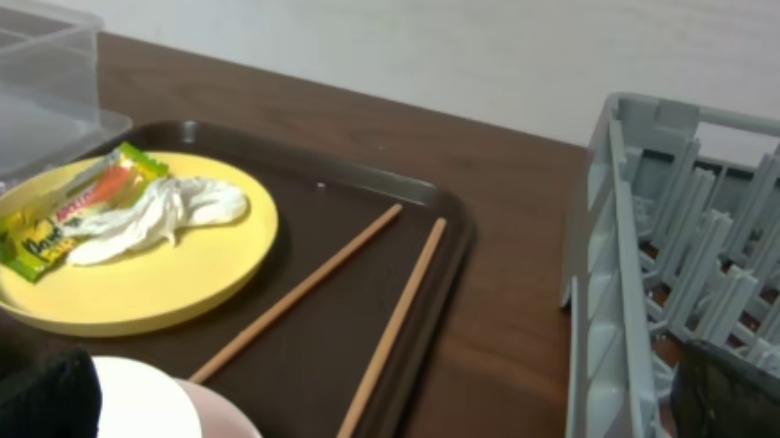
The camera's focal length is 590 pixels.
How far left or right should I steer the arm to line up with the plate seen at (130,295)?
A) 14.5 centimeters right
B) 14.5 centimeters left

B

How far should the end effector advance along its axis to be level with the plate seen at (130,295)?
A) 44.0 centimeters
B) 21.2 centimeters

B

